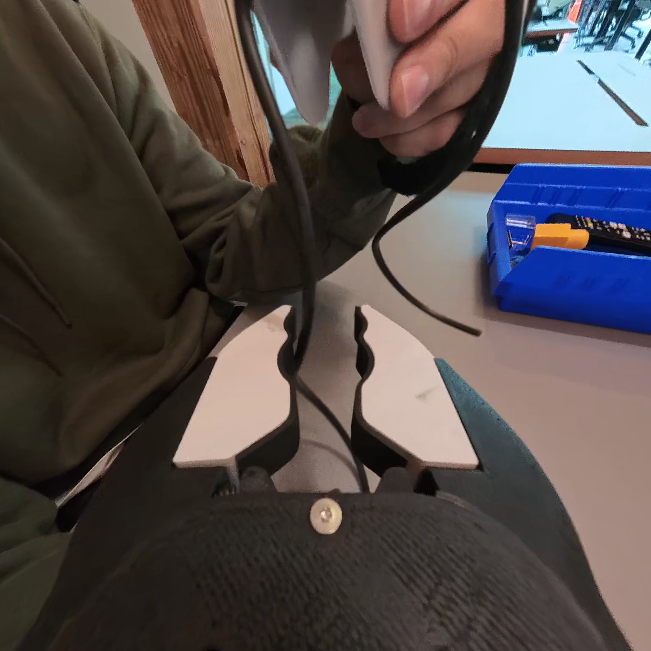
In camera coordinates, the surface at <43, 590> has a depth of 6.8 inches.
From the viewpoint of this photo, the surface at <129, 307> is 11.9 inches away.
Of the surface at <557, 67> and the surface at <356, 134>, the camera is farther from the surface at <557, 67>.
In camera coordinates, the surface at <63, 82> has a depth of 8.8 inches.
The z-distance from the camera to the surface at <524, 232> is 16.2 inches.
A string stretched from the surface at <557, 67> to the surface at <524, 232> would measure 47.4 inches.
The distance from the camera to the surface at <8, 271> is 8.9 inches.
